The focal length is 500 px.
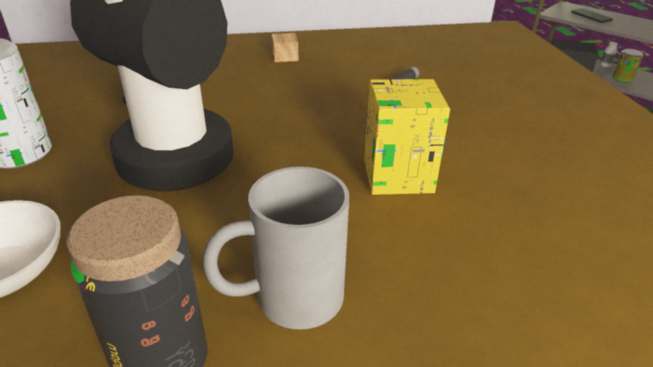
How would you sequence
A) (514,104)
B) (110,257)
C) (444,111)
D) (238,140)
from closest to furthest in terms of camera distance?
(110,257) → (444,111) → (238,140) → (514,104)

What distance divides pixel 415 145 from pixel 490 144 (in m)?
0.16

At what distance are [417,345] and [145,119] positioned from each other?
0.33 meters

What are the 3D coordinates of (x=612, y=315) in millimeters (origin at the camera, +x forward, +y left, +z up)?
(392, -222, -103)

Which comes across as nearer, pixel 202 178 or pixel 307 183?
pixel 307 183

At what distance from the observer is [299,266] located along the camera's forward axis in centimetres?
33.7

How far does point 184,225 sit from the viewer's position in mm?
469

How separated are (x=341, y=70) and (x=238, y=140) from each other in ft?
0.79

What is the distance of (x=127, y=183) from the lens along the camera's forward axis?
20.52 inches

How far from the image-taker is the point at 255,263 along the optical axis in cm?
36.6

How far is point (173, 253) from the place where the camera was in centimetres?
28.4

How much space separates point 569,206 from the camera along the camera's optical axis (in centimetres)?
50.2

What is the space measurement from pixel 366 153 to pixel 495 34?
0.50 m

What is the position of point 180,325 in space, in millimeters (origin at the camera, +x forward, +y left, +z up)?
(302, 88, -85)

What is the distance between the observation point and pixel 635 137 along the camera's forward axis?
61.3 centimetres

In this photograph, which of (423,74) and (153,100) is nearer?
(153,100)

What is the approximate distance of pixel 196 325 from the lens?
321mm

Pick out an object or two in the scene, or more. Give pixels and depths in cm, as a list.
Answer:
- mug [291,252]: 33.0 cm
- jar [138,283]: 26.8 cm
- block [285,47]: 77.3 cm
- box [404,135]: 47.3 cm
